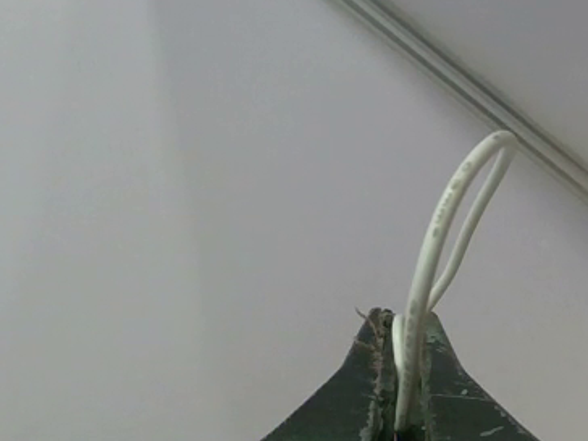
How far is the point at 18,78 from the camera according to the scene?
0.686 m

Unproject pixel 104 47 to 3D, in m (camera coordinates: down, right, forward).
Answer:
(-0.170, -0.183, 0.730)

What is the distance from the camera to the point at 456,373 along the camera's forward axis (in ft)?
0.336

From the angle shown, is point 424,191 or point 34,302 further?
point 424,191

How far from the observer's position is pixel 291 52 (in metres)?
0.811

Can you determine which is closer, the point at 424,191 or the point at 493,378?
the point at 493,378

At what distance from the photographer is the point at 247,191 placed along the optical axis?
722mm

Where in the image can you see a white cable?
(445, 225)

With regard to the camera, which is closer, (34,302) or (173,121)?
(34,302)

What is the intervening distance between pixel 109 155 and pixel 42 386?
0.715ft

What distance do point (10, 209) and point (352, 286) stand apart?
0.320 m

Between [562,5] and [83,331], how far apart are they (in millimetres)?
583

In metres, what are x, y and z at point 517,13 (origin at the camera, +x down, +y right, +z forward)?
(-0.236, 0.254, 0.769)

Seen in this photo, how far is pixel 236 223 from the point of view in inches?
27.66

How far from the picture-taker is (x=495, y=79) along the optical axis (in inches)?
33.54

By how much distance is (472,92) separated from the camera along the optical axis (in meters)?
0.859

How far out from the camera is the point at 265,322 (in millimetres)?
673

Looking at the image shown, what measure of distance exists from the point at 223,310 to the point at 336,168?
20.8 centimetres
